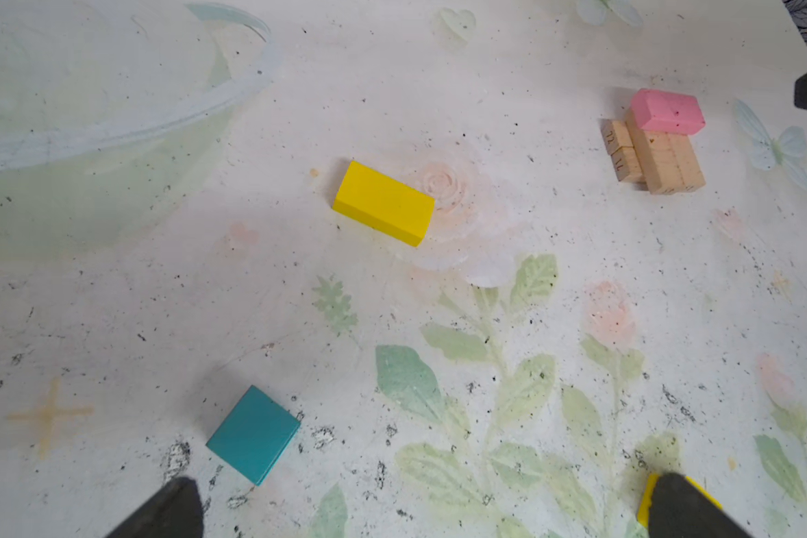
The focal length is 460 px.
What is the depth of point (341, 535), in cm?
23.5
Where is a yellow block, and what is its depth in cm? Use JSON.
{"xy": [374, 198], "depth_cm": 29.4}
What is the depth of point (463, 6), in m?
0.410
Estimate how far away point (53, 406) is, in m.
0.216
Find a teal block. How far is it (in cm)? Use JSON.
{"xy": [251, 438], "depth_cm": 21.1}
